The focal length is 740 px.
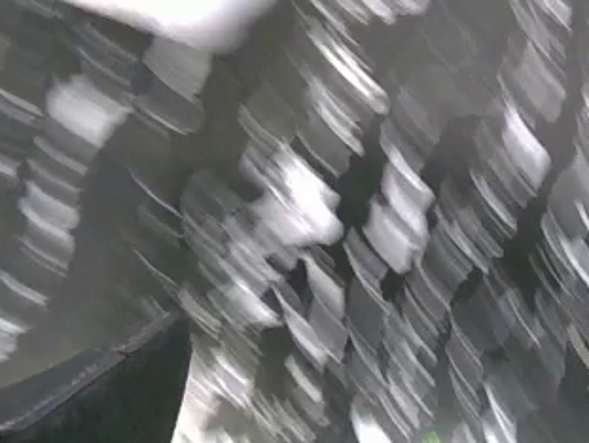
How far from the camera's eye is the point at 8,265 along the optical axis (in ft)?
1.304

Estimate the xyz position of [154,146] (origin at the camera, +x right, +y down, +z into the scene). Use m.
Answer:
(-0.073, -0.040, 0.412)

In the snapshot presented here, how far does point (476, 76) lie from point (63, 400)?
363 mm

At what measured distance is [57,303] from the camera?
0.392m

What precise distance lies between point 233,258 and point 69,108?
0.395ft

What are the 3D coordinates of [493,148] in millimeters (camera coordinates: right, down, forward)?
(113, -42, 410)

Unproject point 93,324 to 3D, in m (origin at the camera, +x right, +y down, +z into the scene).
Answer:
(-0.099, 0.052, 0.389)

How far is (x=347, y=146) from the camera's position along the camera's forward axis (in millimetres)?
411

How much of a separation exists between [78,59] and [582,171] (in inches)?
11.28

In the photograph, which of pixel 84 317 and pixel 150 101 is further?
pixel 150 101

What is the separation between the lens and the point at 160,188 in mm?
406

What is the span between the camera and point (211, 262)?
0.396m

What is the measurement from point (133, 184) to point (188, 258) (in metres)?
0.050

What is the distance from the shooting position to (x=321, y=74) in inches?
16.62

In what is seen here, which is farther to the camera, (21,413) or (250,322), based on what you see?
(250,322)

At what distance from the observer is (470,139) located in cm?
41.2

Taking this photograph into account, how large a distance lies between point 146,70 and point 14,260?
12.2 cm

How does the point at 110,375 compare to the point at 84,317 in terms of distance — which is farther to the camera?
the point at 84,317

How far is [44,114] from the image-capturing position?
0.418 m

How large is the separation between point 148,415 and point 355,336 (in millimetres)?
260

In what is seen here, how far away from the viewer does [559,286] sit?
15.34 inches

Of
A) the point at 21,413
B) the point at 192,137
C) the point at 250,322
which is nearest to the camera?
the point at 21,413

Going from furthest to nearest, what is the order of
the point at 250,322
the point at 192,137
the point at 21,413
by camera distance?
the point at 192,137, the point at 250,322, the point at 21,413
